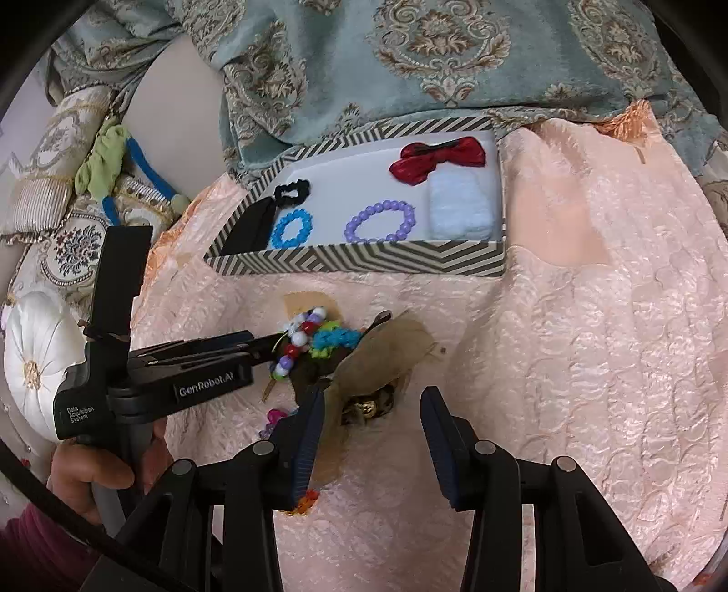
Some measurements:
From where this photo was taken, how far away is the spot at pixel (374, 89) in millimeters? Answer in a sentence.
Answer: Relative to the camera, the spot at pixel (374, 89) sits at a depth of 325 mm.
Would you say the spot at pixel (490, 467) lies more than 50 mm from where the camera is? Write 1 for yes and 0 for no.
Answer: 1
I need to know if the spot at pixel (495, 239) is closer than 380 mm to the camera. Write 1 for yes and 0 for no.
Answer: 1
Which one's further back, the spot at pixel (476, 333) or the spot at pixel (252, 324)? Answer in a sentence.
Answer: In terms of distance to the camera, between the spot at pixel (476, 333) and the spot at pixel (252, 324) the larger belongs to the spot at pixel (252, 324).
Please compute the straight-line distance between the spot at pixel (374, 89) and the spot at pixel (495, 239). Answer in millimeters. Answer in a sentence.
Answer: As the crow flies, the spot at pixel (374, 89) to the spot at pixel (495, 239) is 344 mm.
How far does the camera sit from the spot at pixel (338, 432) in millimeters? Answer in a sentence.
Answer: The camera depth at the spot at pixel (338, 432) is 149 mm.
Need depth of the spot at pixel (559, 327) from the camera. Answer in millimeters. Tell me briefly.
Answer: The spot at pixel (559, 327) sits 144 mm from the camera.
